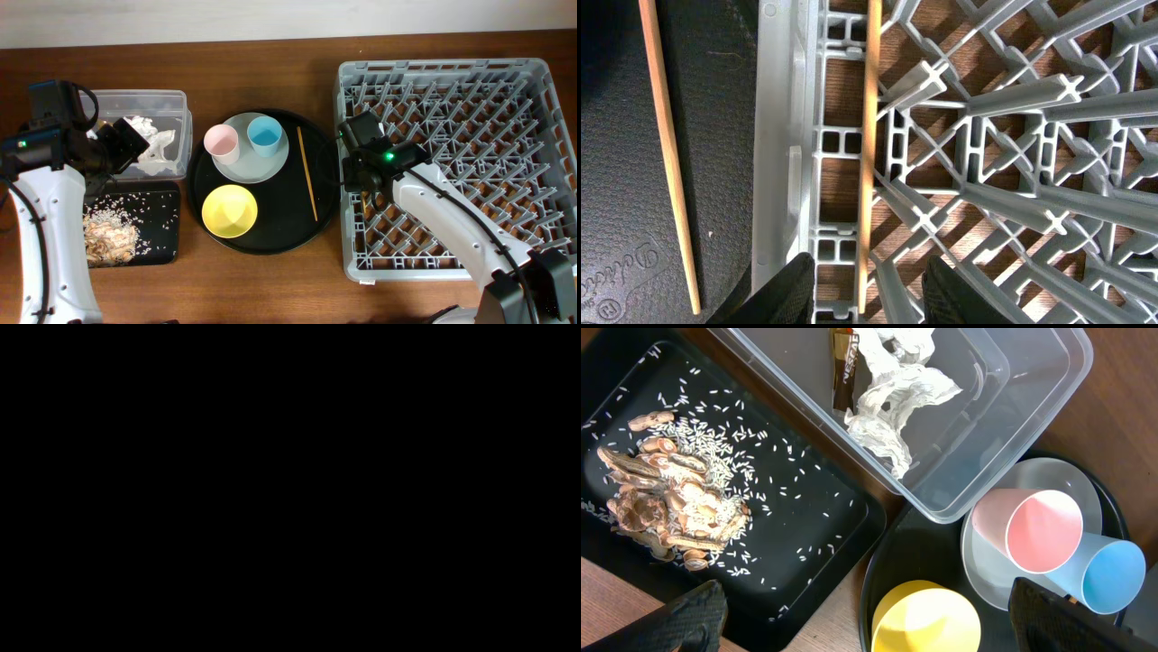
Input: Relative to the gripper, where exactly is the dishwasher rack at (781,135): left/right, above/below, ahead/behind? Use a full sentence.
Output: I can touch the dishwasher rack at (781,135) with my fingertips by moving 1.1 inches left, 1.5 inches up and 0.8 inches forward.
